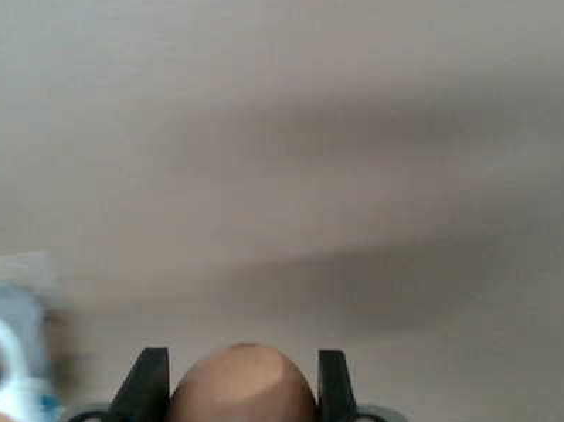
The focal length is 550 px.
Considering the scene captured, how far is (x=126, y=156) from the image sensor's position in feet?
0.823

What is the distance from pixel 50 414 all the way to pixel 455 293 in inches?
7.97

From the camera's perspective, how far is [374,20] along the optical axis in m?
0.235

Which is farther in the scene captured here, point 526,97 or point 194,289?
point 194,289

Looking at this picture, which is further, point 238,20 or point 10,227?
point 10,227

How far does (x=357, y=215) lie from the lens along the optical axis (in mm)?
261

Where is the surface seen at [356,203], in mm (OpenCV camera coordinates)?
(35, -4, 259)

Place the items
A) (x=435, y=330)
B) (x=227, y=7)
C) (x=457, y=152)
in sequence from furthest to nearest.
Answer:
(x=435, y=330) > (x=457, y=152) > (x=227, y=7)

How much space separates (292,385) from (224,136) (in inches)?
5.02

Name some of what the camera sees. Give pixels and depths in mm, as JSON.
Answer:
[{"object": "egg", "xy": [240, 417], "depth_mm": 145}]

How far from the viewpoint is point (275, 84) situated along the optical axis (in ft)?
0.796

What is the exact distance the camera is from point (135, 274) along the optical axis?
0.267 metres

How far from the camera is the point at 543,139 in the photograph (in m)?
0.252

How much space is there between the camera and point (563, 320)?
27.9cm

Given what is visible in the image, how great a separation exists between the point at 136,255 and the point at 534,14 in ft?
0.698

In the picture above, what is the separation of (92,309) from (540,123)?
0.231 m

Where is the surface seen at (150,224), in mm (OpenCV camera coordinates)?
(-62, 6, 260)

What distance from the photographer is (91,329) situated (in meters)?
0.275
